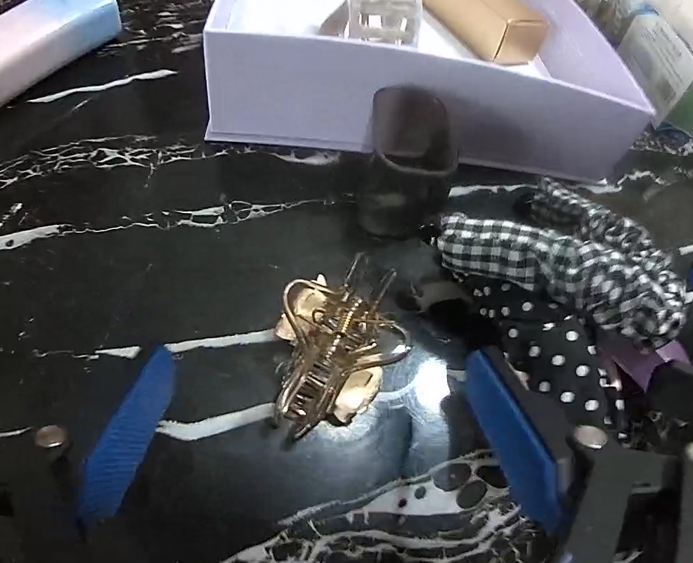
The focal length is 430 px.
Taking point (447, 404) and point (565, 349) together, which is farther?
point (447, 404)

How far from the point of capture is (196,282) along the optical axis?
0.156 m

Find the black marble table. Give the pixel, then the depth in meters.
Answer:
(37, 247), 0.148 meters

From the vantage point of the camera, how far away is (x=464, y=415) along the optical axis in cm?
15.1

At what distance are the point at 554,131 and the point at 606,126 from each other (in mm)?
31

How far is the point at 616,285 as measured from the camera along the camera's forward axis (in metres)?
0.114

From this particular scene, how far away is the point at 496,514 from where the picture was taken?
135 mm

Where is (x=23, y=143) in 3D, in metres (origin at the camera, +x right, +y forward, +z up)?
(-0.167, 0.169, 0.067)

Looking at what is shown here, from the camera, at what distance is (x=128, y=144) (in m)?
0.179

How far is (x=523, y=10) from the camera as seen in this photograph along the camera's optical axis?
0.229 m

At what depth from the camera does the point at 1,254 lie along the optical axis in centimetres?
14.2

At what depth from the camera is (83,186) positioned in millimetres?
165

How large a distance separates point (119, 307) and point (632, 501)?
0.541 feet

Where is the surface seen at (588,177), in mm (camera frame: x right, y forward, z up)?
(142, 217, 56)

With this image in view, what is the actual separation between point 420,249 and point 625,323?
3.56 inches

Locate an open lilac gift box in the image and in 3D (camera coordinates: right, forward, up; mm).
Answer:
(289, 88), at (-23, 164, 79)

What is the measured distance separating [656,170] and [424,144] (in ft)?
0.725

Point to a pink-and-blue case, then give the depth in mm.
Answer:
(30, 50), 165 mm

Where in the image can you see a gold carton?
[480, 8]

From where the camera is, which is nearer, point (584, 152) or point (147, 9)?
point (584, 152)

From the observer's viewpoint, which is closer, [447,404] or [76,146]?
[447,404]
